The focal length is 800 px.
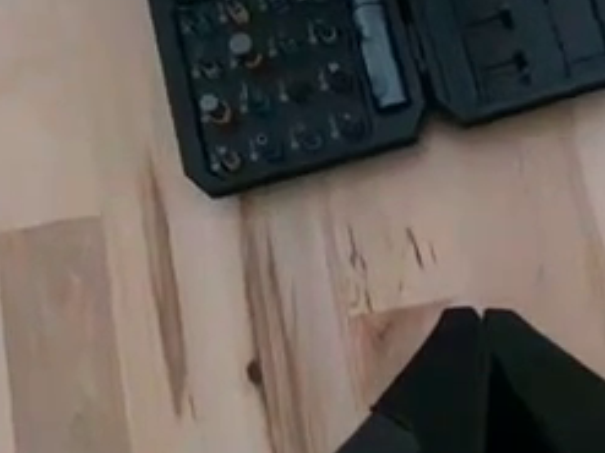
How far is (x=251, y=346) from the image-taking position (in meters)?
0.294

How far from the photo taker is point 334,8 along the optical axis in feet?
0.965

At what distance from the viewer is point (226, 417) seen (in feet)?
0.956

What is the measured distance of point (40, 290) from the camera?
317 mm

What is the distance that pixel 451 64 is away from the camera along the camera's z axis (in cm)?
28.4

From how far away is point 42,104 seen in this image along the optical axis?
0.331 meters

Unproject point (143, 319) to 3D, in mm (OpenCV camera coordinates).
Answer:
(-57, 35, 305)

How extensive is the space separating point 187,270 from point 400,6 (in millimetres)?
127

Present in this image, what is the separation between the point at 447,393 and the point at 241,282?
0.737 feet

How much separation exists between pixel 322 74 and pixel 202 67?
0.044 metres

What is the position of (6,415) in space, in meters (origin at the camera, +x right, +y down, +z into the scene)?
(-0.108, 0.070, 0.311)

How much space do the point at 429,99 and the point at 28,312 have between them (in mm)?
171

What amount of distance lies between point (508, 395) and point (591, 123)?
0.732ft

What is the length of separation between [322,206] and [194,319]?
6.3 cm

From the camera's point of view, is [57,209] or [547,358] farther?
[57,209]

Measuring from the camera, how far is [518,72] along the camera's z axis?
28.0 cm

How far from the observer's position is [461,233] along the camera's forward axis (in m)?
0.284

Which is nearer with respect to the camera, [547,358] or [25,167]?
[547,358]

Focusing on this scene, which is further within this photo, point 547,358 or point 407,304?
point 407,304

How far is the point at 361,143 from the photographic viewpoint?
0.283 meters

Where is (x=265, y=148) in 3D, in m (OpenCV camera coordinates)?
(-0.012, -0.028, 0.289)
